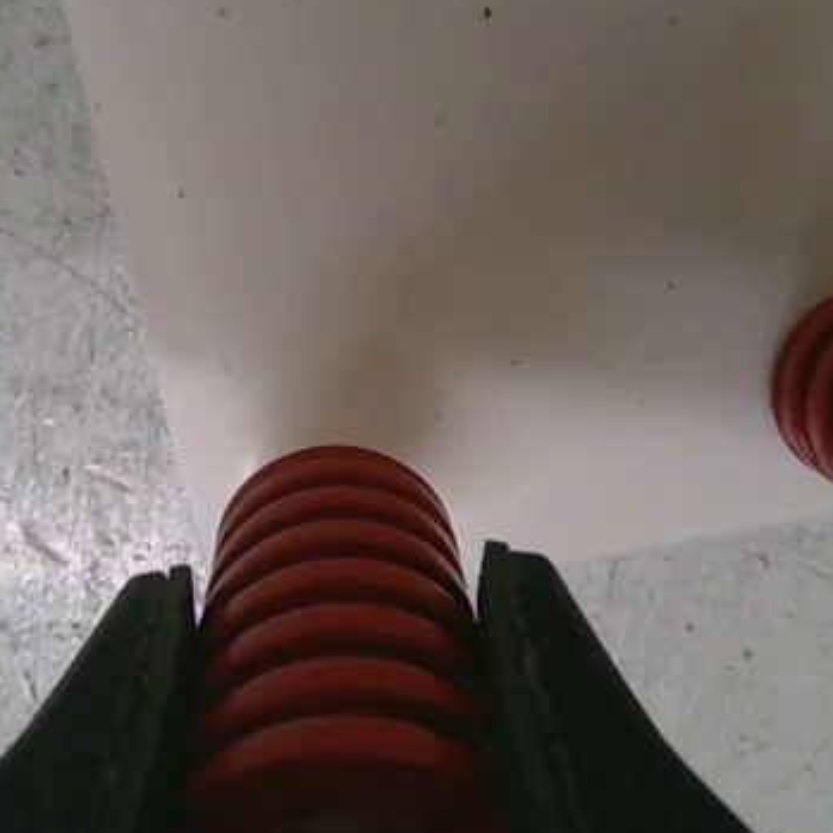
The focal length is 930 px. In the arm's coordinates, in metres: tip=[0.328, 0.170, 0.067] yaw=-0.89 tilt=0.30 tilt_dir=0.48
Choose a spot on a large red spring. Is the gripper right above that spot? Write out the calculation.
Large red spring: pixel (337, 736)
Going straight down, the gripper lands at: (321, 609)
Error right in the image ≈ 0.000 m
Error up in the image ≈ 0.003 m
Image right, in the arm's axes = (cos(yaw), sin(yaw)) = (cos(-0.89), sin(-0.89)) = (0.629, -0.777)
Image up, in the arm's axes = (-sin(yaw), cos(yaw)) = (0.777, 0.629)
Move = error right * image right + error up * image up = 0.000 * (0.629, -0.777) + 0.003 * (0.777, 0.629) = (0.002, 0.002) m
Target = tip + move = (0.328, 0.170) + (0.002, 0.002) = (0.330, 0.172) m
Length of the move = sqrt(0.002^2 + 0.002^2) = 0.003 m
Lined up (within 0.02 m)? 0.003 < 0.02, so yes
